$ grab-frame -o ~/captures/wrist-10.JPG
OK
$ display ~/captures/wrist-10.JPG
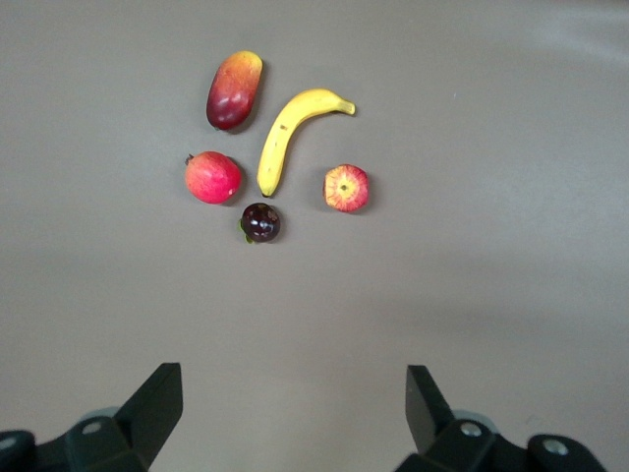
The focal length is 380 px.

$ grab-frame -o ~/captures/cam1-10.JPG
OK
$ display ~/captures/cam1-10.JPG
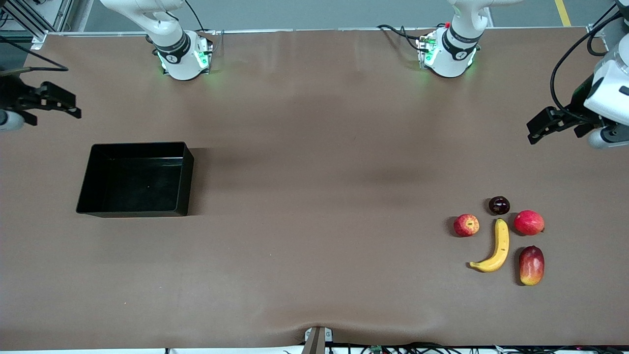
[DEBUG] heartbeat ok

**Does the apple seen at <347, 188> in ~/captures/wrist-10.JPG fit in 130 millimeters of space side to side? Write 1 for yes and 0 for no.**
1

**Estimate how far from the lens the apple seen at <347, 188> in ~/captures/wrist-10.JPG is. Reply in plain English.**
It's 536 millimeters away.

